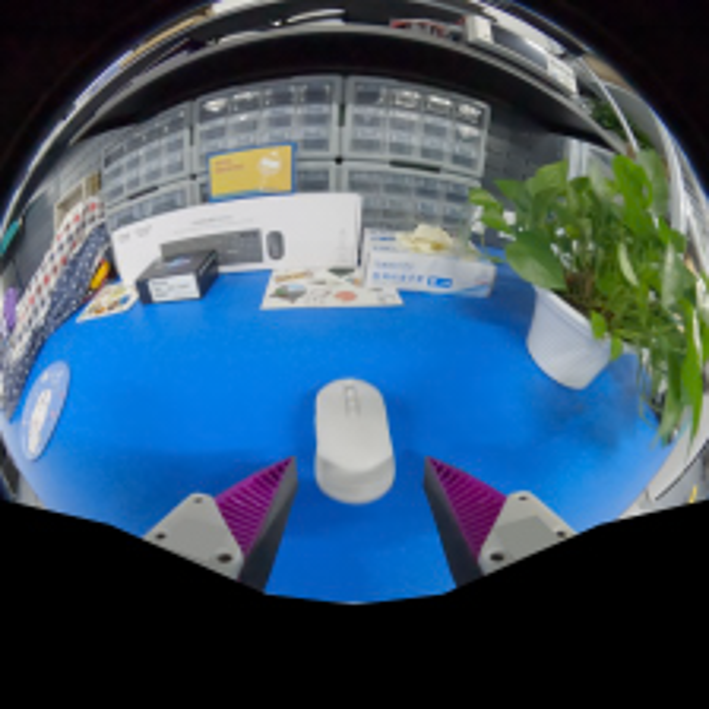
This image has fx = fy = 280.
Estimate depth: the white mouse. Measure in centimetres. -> 19.3 centimeters.
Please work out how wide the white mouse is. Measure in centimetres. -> That'd be about 5.6 centimeters.
